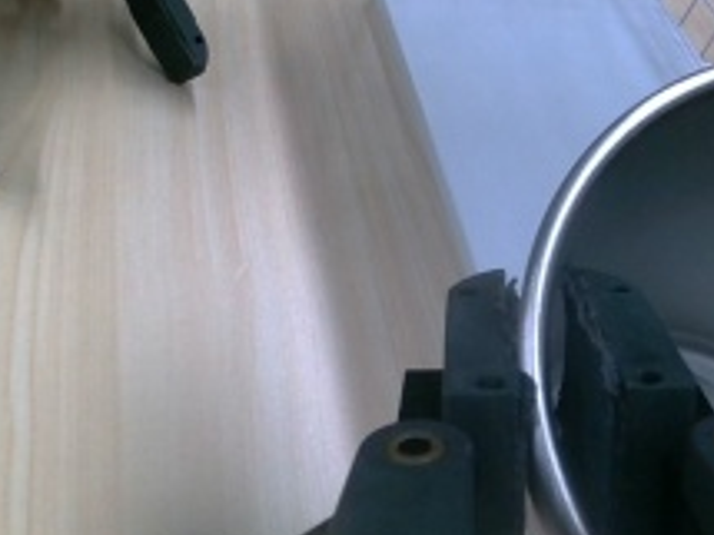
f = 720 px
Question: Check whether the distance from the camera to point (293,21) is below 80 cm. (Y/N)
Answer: Y.

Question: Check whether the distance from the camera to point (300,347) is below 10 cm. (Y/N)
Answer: N.

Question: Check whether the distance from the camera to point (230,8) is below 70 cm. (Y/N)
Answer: Y.

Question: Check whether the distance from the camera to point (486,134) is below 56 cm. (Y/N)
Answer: Y.

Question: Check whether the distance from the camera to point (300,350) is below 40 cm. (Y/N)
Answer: Y.

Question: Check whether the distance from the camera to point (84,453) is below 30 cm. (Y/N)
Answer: Y.

